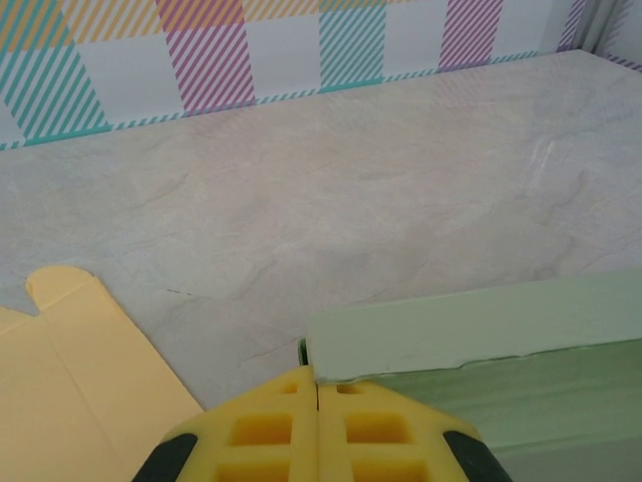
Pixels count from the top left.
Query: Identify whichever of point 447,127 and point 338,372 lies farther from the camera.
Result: point 447,127
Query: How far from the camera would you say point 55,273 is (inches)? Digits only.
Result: 11
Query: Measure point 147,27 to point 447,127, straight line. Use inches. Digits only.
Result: 13
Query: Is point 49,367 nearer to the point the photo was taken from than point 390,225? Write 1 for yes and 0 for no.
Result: 1
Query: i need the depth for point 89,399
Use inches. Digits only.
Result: 8
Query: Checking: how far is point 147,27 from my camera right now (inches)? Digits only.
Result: 16
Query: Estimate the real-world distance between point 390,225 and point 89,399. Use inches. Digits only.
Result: 9
